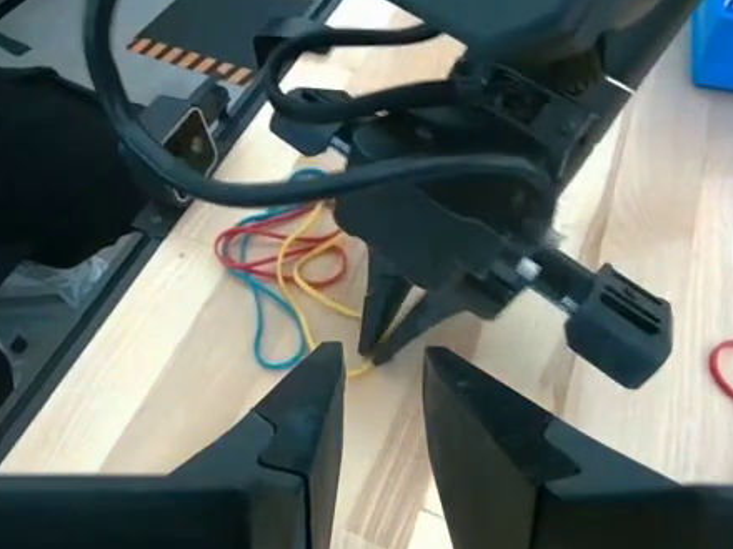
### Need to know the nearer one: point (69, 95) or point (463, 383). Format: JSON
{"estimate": "point (463, 383)"}

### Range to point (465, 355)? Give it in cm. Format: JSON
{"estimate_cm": 27.4}

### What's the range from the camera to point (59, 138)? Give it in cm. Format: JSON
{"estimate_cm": 65.3}

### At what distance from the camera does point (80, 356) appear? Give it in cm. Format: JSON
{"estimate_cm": 27.0}

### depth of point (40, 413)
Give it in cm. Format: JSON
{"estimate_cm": 25.4}

